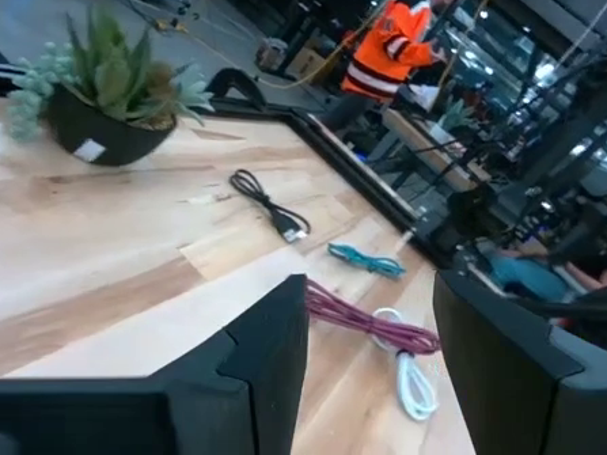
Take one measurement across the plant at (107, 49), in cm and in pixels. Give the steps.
Physical span: about 7.3 cm
Edge pixels: (105, 11), (111, 116)
Span in the image = sqrt((111 - 105)^2 + (116 - 11)^2) = 105 px
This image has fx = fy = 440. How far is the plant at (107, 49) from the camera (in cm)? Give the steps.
Depth = focal length * physical span / span in the image = 440 * 7.3 / 105 = 30.6 cm
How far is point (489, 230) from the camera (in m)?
0.73
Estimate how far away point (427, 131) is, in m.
2.16
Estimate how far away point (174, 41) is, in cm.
332.7
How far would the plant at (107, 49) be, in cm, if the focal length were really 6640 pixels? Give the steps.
Depth = focal length * physical span / span in the image = 6640 * 7.3 / 105 = 461.6 cm
